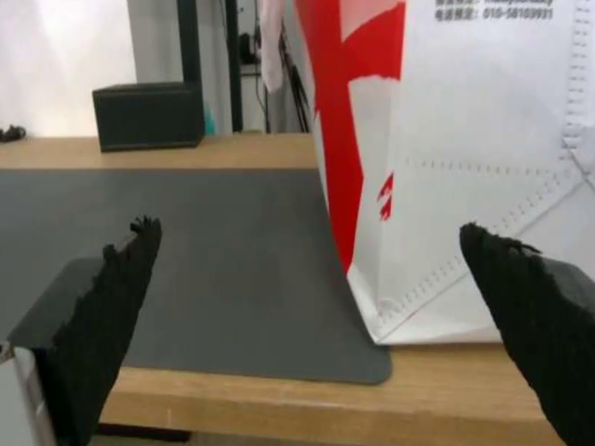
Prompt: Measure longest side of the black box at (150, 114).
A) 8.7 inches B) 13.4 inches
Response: A

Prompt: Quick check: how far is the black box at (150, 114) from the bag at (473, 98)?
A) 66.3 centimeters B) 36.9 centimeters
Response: A

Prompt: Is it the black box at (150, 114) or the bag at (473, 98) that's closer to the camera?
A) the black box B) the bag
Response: B

